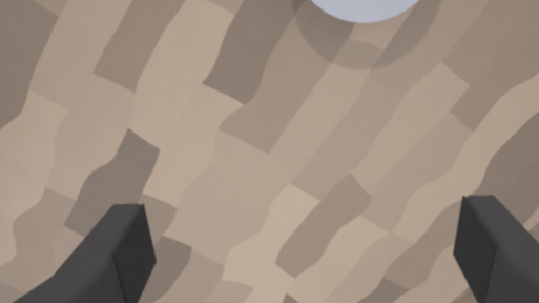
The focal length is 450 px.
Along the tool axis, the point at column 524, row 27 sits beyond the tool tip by 264 mm.
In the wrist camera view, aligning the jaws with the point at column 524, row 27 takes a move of 174 mm to the right and 11 mm up.
